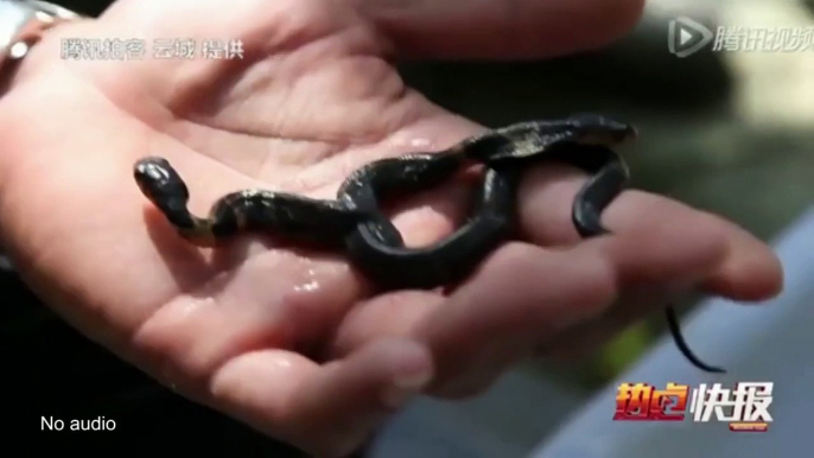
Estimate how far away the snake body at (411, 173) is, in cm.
64.0
